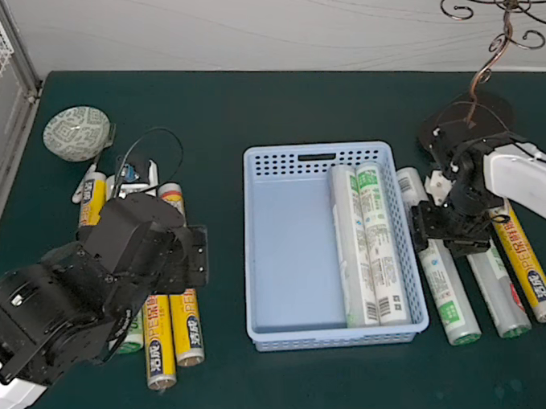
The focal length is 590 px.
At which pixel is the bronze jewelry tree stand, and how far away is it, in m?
(470, 121), 1.129 m
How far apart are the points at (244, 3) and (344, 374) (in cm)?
68.3
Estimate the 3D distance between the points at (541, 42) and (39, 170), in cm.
87.2
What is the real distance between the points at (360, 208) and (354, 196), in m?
0.02
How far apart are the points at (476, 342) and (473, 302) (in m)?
0.06
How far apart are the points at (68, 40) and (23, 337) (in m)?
0.85
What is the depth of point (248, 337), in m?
0.81
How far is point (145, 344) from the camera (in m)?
0.85
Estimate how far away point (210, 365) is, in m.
0.86
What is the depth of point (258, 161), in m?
1.02
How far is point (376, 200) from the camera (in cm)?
98.8
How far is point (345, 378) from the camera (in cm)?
85.5
